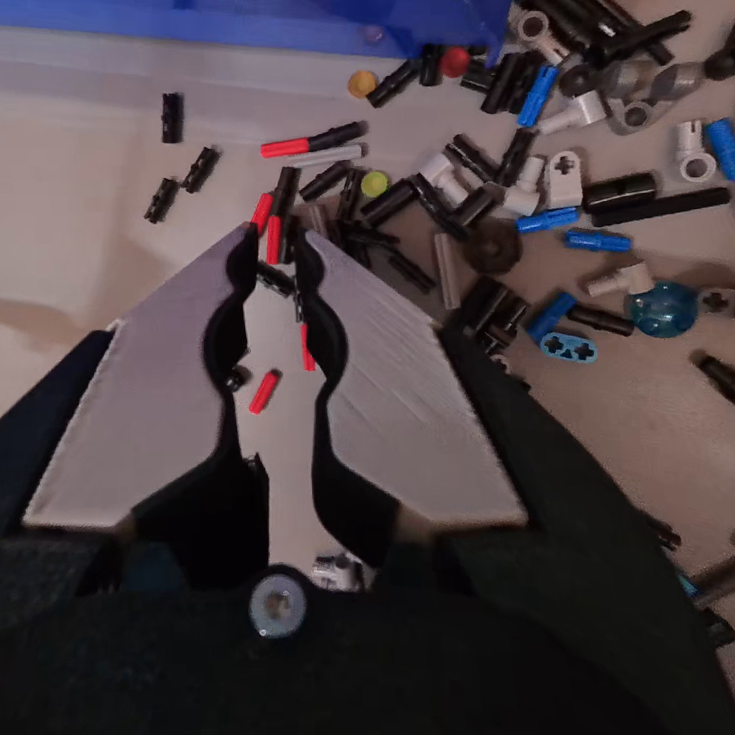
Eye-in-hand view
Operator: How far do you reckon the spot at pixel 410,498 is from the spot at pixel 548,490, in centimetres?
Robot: 1.9 centimetres.
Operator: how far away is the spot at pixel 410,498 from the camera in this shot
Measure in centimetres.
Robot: 7.2 centimetres.
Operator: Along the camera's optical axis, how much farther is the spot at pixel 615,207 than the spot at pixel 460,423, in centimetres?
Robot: 6.1 centimetres.
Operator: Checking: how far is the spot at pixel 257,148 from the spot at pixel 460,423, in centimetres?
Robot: 11.7 centimetres.
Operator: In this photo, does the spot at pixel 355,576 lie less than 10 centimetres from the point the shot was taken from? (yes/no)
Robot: No.
